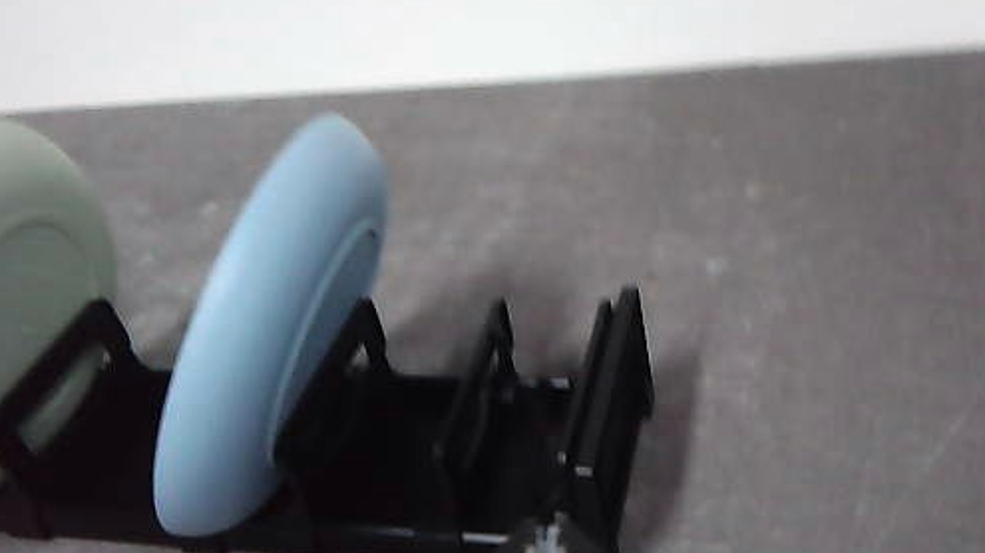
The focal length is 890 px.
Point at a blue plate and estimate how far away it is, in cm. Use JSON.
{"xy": [295, 267], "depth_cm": 32.8}
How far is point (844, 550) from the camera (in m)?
0.386
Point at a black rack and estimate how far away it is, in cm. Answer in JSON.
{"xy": [414, 470], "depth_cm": 44.8}
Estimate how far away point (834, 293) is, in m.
0.509
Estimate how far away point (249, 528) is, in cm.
42.8
